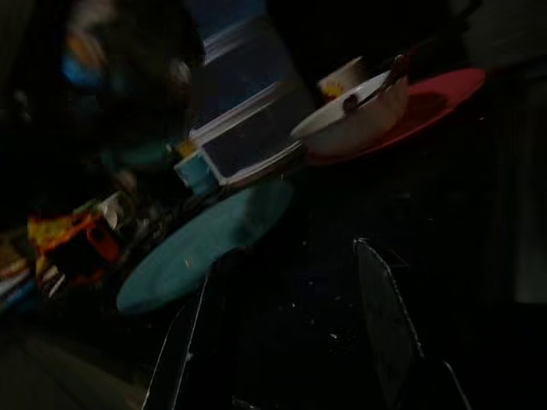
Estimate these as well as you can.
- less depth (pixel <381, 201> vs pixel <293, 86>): pixel <381, 201>
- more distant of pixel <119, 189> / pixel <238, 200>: pixel <119, 189>
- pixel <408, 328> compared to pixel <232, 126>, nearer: pixel <408, 328>
